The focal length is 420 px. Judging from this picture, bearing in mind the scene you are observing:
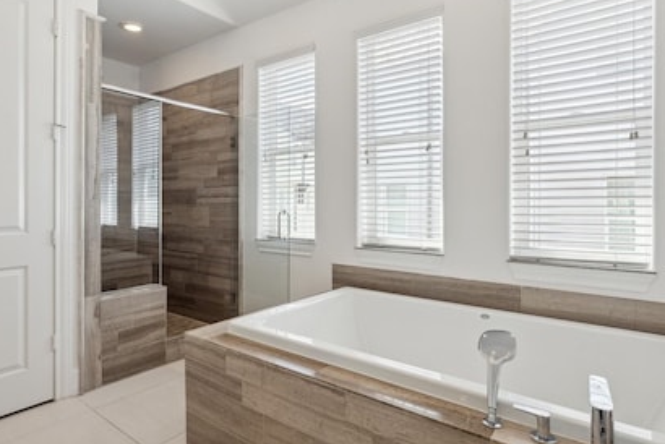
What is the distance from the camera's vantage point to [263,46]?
3.34 meters

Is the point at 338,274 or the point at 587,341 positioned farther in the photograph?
the point at 338,274

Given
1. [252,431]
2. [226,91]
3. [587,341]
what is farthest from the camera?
[226,91]

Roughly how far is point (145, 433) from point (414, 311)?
1.58m

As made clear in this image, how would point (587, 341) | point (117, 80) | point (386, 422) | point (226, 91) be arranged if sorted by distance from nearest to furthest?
point (386, 422) → point (587, 341) → point (226, 91) → point (117, 80)

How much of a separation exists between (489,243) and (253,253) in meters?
1.82

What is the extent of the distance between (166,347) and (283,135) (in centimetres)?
183

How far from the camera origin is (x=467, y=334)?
2.30m

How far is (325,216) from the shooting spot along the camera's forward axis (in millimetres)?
3039

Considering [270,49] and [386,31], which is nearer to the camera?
[386,31]

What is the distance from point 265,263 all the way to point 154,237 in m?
0.88

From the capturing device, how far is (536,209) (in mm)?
2277

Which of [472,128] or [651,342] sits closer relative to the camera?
[651,342]

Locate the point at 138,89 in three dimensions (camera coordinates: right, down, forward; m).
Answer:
(-2.13, -1.44, 4.38)

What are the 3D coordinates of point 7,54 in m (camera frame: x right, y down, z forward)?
(-1.76, -0.91, 2.12)

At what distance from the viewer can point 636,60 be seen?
2023 millimetres

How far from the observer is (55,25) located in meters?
2.31

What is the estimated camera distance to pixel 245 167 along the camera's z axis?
3427 millimetres

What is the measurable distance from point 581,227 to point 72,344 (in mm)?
2907

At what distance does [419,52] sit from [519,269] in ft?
4.66

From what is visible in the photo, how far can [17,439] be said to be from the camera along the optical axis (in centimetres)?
194

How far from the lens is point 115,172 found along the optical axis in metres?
2.78

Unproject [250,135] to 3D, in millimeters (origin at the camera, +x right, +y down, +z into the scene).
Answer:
(-691, -721, 3408)
